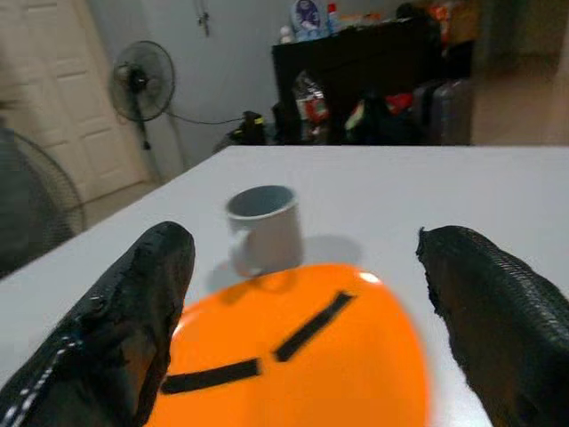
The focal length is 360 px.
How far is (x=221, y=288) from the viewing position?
0.398 meters

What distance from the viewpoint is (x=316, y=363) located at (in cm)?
28.8

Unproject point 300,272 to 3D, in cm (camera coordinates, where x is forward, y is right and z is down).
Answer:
(38.3, 1.7, 6.4)

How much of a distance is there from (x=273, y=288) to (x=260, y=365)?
3.56 inches

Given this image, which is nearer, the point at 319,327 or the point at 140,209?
the point at 319,327

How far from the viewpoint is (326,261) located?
1.328 ft

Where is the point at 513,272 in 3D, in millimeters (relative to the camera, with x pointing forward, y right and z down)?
(69, 44, 12)

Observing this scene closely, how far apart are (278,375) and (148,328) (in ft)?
0.788

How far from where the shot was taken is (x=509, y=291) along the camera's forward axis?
6.6 centimetres

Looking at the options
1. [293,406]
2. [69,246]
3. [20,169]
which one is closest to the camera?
[293,406]

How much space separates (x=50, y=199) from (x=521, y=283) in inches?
41.70

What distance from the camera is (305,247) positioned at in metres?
0.438

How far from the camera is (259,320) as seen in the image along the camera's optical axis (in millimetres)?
340

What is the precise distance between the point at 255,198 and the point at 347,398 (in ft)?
0.780

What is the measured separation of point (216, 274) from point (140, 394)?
36.1cm

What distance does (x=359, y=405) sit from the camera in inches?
9.92

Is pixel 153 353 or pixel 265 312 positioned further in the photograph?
pixel 265 312

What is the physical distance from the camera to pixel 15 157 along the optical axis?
0.855m

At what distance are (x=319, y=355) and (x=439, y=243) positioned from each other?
0.229m

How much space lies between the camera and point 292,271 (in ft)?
1.266

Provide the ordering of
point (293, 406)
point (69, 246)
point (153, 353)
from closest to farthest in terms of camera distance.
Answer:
point (153, 353) → point (293, 406) → point (69, 246)

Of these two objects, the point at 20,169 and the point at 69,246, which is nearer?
the point at 69,246

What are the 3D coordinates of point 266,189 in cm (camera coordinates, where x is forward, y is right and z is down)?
(42.3, -2.0, -2.6)
